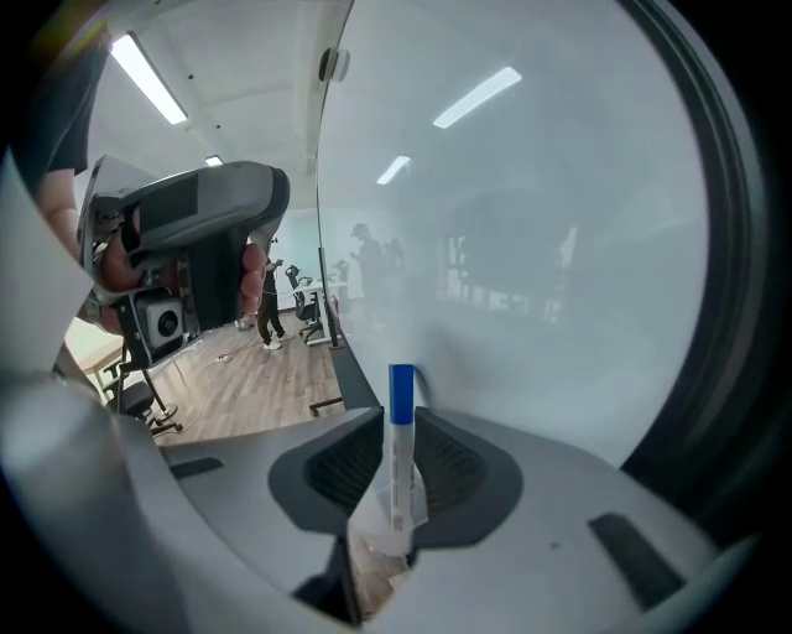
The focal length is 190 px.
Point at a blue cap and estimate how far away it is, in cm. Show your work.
Position in the image: (402, 373)
Edge pixels: (402, 364), (402, 424)
Span in the image = 424 - 364 = 60 px
True span ~ 3.1 cm
Depth = focal length * true span / span in the image = 190 * 3.1 / 60 = 9.8 cm
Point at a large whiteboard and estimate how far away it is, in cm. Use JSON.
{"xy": [529, 263], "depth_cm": 5.7}
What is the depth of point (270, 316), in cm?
245.1
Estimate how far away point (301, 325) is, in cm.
313.1
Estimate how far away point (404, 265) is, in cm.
14.7
